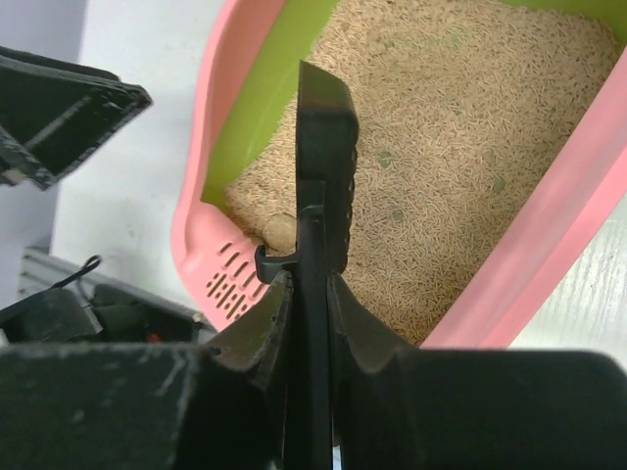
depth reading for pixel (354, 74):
34.9 cm
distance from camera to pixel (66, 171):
22.5 cm
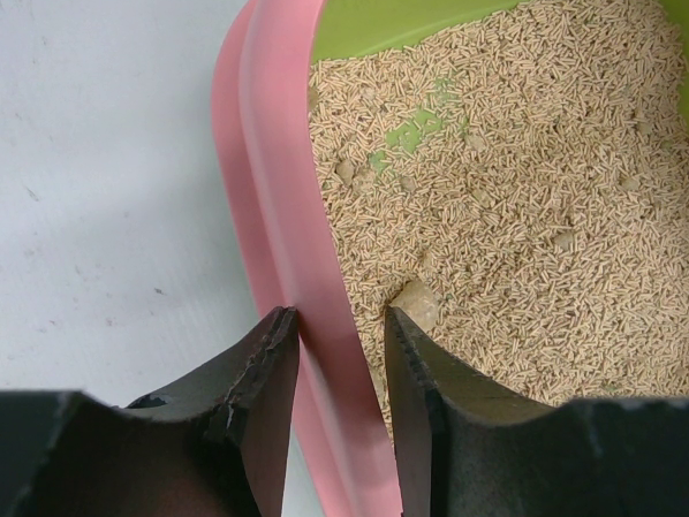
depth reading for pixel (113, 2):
25.3 cm
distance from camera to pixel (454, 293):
25.4 cm
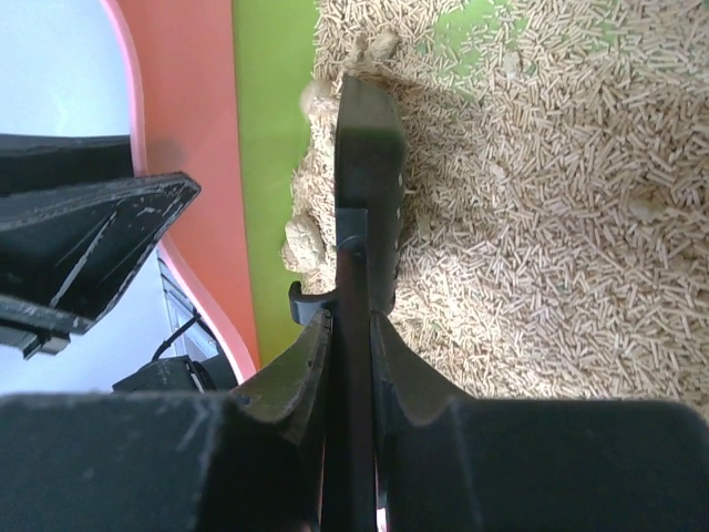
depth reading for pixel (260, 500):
5.0 cm
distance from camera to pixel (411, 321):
26.0 cm
